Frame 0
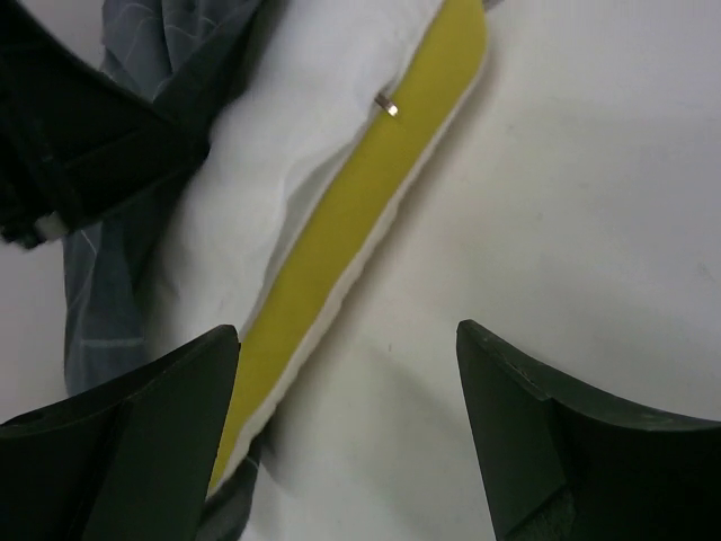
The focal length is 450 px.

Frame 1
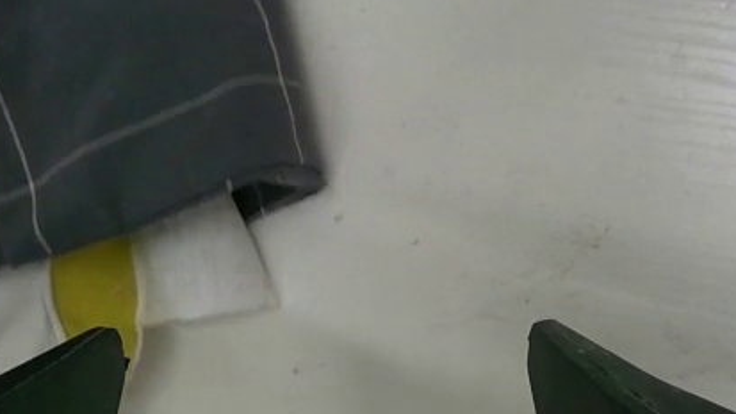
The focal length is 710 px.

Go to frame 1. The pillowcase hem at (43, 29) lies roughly 19.1 cm from the fingertips.
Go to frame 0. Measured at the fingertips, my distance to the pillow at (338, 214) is 5.8 cm.
